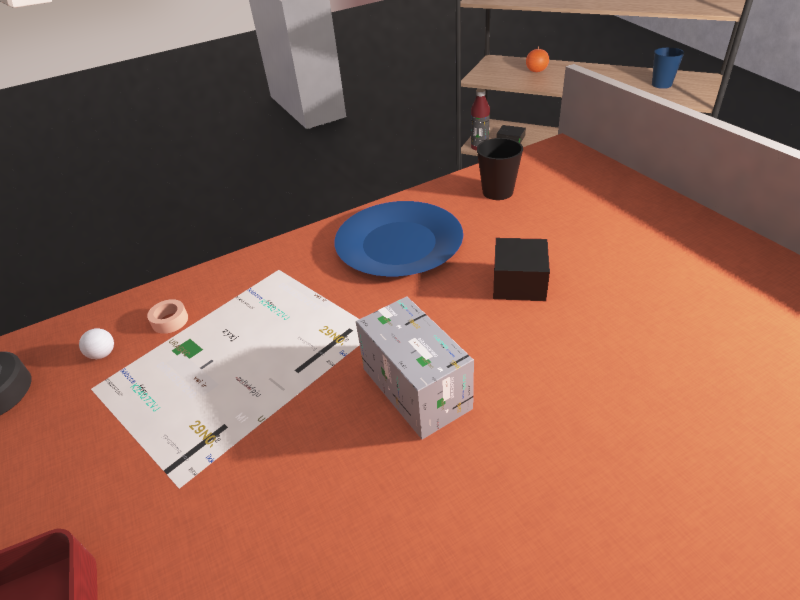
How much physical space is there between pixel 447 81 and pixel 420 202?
9.378 feet

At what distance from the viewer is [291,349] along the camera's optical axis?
0.73 m

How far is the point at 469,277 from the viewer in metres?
0.81

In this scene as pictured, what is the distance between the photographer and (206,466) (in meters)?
0.61

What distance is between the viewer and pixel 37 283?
7.430 feet

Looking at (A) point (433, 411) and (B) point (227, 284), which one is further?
(B) point (227, 284)

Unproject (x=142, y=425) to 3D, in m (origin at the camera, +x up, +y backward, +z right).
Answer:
(-0.145, -0.656, -0.298)

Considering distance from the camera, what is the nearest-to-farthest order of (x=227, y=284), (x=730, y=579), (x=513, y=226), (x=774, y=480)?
(x=730, y=579) → (x=774, y=480) → (x=227, y=284) → (x=513, y=226)

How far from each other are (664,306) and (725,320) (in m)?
0.07

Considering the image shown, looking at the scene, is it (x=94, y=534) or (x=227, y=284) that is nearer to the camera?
(x=94, y=534)

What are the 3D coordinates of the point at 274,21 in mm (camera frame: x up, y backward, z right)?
(1436, -2927, -647)

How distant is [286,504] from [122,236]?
2253 mm

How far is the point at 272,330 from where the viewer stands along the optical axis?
75.9 cm

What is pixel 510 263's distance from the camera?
745 millimetres

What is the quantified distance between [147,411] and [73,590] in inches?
9.00

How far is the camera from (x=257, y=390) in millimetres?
682

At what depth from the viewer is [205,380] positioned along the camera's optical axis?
0.70 metres
